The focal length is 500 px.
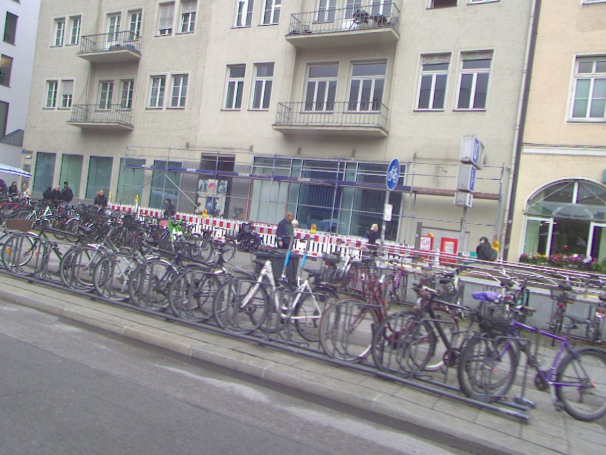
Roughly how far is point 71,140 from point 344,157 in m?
18.1

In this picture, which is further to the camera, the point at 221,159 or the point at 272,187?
the point at 221,159

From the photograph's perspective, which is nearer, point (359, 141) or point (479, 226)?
point (479, 226)

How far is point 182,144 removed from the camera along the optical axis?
25.7 meters

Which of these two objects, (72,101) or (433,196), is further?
(72,101)

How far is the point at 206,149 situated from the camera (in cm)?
2496

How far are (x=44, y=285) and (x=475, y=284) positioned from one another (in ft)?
27.9

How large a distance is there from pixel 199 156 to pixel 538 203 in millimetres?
15518

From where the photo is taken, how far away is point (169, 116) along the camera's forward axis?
26233mm

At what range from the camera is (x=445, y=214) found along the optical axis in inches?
769

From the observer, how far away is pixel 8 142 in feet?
123

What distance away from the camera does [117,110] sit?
28622 millimetres

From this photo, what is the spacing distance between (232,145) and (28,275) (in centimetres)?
1708

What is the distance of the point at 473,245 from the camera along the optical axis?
1902cm

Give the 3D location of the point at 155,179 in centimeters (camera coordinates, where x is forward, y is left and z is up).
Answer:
(2490, 754, 236)

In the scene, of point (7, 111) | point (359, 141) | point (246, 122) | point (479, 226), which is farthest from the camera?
point (7, 111)

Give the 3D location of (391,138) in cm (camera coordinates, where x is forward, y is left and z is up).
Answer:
(2065, -359, 351)

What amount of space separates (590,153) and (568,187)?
50.5 inches

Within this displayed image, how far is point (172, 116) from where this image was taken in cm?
2612

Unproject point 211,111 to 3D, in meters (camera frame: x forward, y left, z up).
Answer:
(25.03, 4.68, 5.66)

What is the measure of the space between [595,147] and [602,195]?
197 cm

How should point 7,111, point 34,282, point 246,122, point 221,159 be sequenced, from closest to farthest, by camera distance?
point 34,282 < point 246,122 < point 221,159 < point 7,111

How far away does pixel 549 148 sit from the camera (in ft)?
59.2
